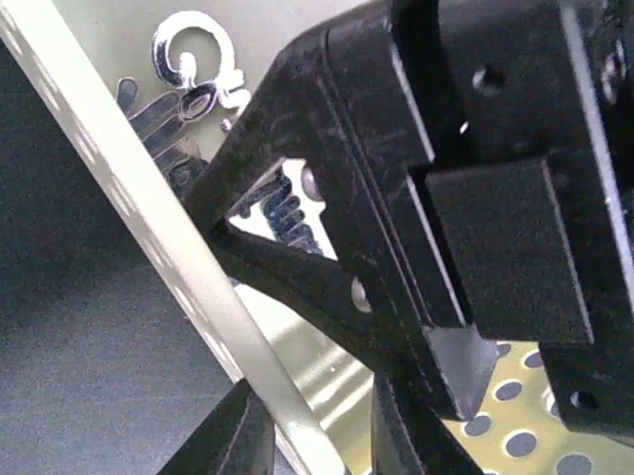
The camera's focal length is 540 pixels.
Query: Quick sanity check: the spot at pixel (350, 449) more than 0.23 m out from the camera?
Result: No.
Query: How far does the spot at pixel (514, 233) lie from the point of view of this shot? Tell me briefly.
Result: Its depth is about 0.062 m.
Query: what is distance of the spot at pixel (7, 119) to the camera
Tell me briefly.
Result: The spot at pixel (7, 119) sits about 0.141 m away.
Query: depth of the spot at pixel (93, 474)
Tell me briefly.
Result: Estimated at 0.145 m.
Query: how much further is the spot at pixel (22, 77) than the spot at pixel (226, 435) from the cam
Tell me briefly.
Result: The spot at pixel (22, 77) is farther by 0.074 m.
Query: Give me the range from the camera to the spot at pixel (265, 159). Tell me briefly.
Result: 0.085 m, roughly.
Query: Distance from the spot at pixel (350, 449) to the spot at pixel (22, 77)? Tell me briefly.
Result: Roughly 0.143 m in a straight line.
